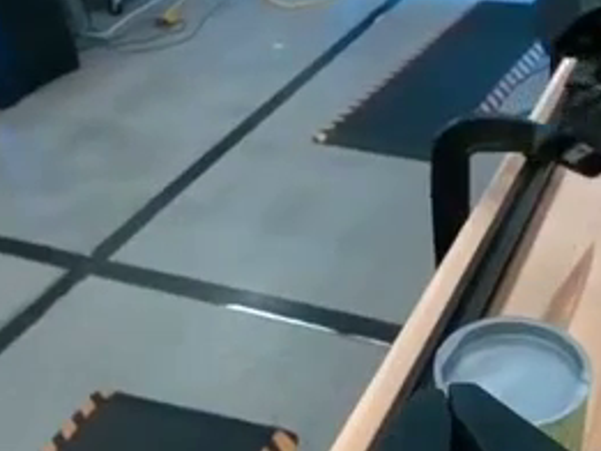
**Question:** Is it the case that the spot at column 173, row 274 is closer to the camera than the spot at column 118, row 93? Answer yes or no.
**Answer:** Yes

**Question:** Length of the straight line joining the spot at column 291, row 199 and the spot at column 118, row 93?
**Answer:** 1.2 meters

**Question:** Determine whether the spot at column 35, row 51 or the spot at column 358, row 222 is closer to the camera.
**Answer:** The spot at column 358, row 222

**Question:** Tell me how far into the scene the spot at column 309, row 210 sits, measured from the camera.
**Answer:** 2.2 meters

**Question:** camera distance: the spot at column 291, row 199 less than the spot at column 438, row 28? Answer yes or no.
**Answer:** Yes

**Question:** Distance of the spot at column 438, row 28 relative to the spot at column 309, row 210?
**Answer:** 1.5 meters

